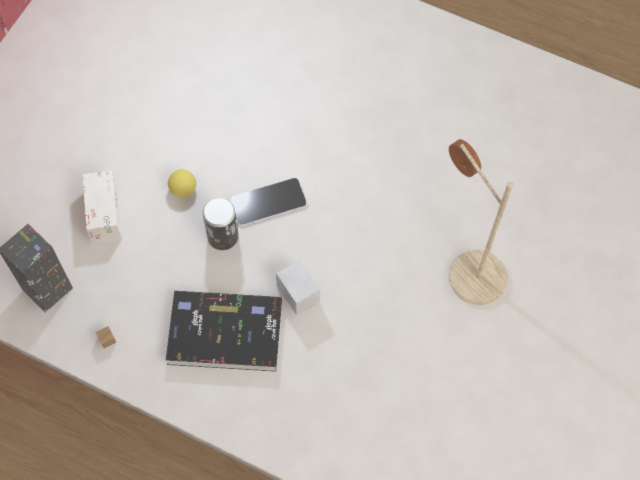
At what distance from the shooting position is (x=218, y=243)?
2306 mm

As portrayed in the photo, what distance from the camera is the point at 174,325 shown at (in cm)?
224.0

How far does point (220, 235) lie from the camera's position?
227.0cm

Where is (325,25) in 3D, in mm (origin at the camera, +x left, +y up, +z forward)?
(-13, 495, 2584)

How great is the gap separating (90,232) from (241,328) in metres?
0.373

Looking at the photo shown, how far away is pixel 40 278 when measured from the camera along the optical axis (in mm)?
2165

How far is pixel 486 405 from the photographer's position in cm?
220.5

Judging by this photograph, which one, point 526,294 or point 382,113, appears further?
point 382,113

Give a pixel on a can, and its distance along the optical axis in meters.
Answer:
(220, 223), 2.233 meters

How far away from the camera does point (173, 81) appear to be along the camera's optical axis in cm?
251.7

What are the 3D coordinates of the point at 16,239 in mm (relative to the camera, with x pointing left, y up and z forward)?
(575, 1, 2122)

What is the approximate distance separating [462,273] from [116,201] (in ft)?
2.418

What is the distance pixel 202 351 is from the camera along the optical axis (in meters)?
2.217

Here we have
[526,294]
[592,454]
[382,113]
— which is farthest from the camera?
[382,113]

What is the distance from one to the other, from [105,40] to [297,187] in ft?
1.919

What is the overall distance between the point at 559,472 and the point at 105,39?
1377 millimetres

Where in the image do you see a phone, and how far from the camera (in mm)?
(269, 201), 2382 mm

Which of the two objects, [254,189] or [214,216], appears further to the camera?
[254,189]

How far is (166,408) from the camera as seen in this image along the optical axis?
2.197m
